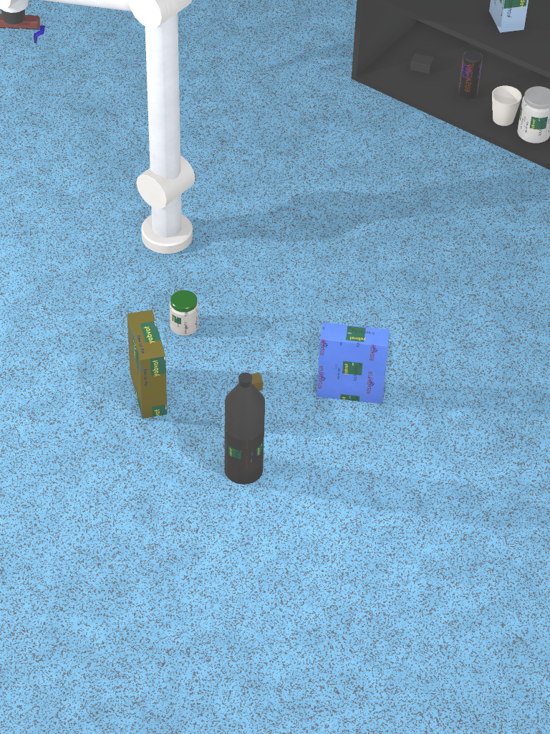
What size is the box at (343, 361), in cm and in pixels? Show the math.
True size: about 15.5 cm
Endpoints: (318, 359), (385, 366)
Size in pixels = sqrt((385 - 318)^2 + (366 - 359)^2) = 67 px
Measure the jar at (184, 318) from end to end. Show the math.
True size: about 10.9 cm
Endpoints: (184, 290), (184, 335)
Size in pixels = 335 - 290 = 45 px
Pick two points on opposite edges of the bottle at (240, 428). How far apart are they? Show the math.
True size: about 8.5 cm
Endpoints: (225, 428), (264, 428)
Size in pixels = 264 - 225 = 39 px
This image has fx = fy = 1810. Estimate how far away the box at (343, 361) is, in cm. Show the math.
Depth = focal length * true size / size in pixels = 1810 * 15.5 / 67 = 418.7 cm
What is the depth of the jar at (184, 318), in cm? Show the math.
Depth = focal length * true size / size in pixels = 1810 * 10.9 / 45 = 438.4 cm
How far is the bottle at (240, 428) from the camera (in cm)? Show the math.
Depth = focal length * true size / size in pixels = 1810 * 8.5 / 39 = 394.5 cm
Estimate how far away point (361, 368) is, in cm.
418.2
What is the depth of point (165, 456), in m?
4.139
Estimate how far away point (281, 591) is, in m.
3.894
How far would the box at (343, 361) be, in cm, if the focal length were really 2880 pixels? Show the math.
Depth = focal length * true size / size in pixels = 2880 * 15.5 / 67 = 666.3 cm
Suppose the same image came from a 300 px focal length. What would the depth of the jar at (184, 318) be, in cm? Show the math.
Depth = focal length * true size / size in pixels = 300 * 10.9 / 45 = 72.7 cm
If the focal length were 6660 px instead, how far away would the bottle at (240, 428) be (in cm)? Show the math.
Depth = focal length * true size / size in pixels = 6660 * 8.5 / 39 = 1451.5 cm
